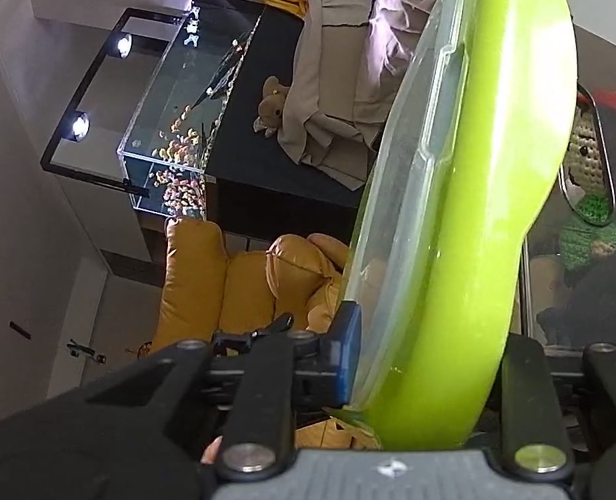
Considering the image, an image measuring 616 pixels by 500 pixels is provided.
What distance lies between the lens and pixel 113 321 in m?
5.08

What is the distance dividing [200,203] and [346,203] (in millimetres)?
588

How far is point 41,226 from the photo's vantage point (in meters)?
3.55

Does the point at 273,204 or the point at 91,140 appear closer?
the point at 273,204

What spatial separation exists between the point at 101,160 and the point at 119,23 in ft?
2.43

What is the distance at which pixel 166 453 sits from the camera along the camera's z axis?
6.1 centimetres

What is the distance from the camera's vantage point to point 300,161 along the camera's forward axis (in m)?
1.74

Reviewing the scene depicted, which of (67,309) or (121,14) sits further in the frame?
(67,309)

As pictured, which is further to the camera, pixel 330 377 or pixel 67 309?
pixel 67 309

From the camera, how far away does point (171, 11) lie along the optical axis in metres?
2.27

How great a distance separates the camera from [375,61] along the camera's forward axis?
4.509 ft

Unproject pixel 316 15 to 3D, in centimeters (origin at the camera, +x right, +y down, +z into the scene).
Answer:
(1.0, -88.1, 173.7)

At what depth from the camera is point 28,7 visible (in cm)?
225.1

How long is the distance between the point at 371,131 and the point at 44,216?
3088mm

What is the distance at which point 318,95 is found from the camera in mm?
1568

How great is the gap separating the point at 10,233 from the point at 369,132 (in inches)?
110.76

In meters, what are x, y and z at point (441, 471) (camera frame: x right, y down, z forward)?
(0.016, 0.029, 0.057)
